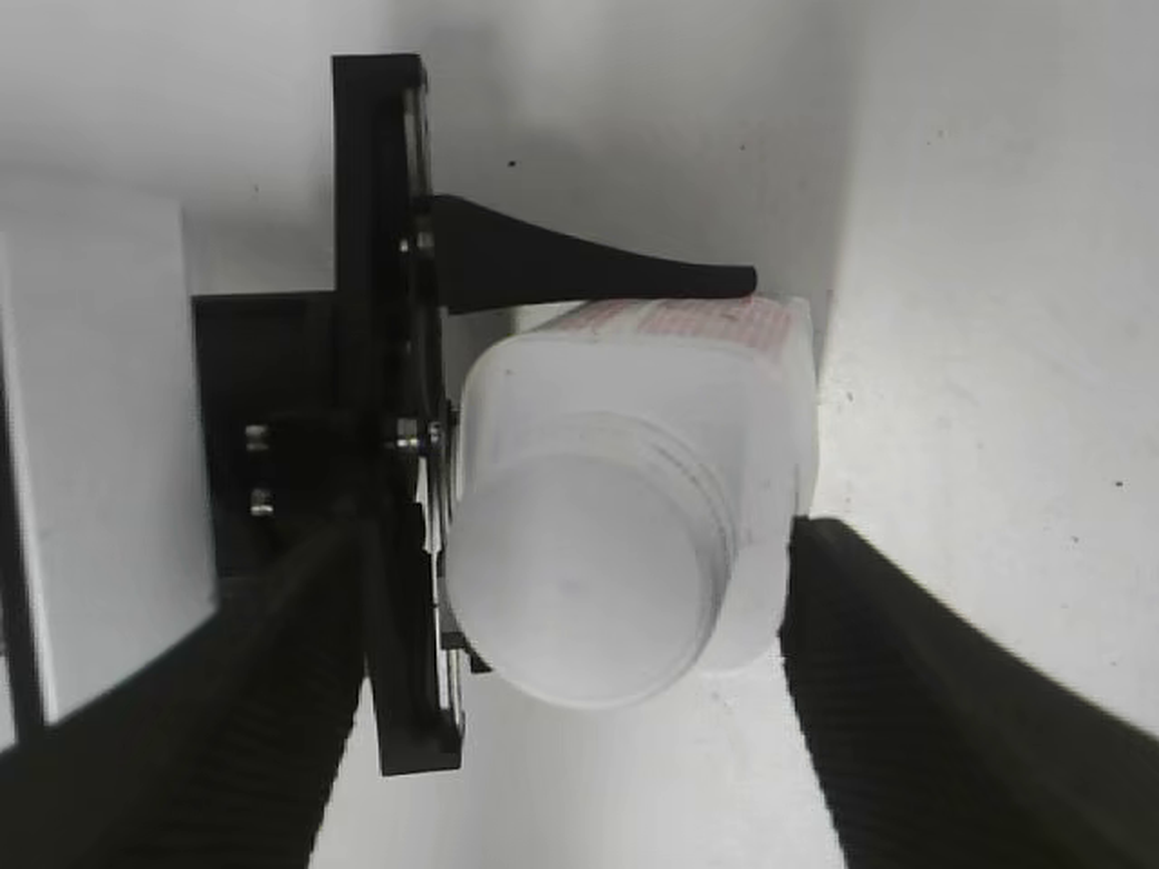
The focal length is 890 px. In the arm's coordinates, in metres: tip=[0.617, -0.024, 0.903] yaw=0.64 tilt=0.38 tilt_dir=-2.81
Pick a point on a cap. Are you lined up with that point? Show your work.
Cap: pixel (582, 580)
Going straight down, the gripper lands at: (575, 587)
Offset right in the image ≈ 0.004 m
Offset up in the image ≈ 0.007 m
Image right, in the arm's axes = (cos(yaw), sin(yaw)) = (cos(0.64), sin(0.64)) = (0.802, 0.597)
Image up, in the arm's axes = (-sin(yaw), cos(yaw)) = (-0.597, 0.802)
Move = offset right · image right + offset up · image up = 0.004 · (0.802, 0.597) + 0.007 · (-0.597, 0.802) = (-0.001, 0.008) m
New position = tip + move = (0.617, -0.024) + (-0.001, 0.008) = (0.616, -0.016) m
Length of the move = √((-0.001)² + 0.008²) = 0.008 m
Lined up (within 0.02 m)? 0.008 < 0.02, so yes
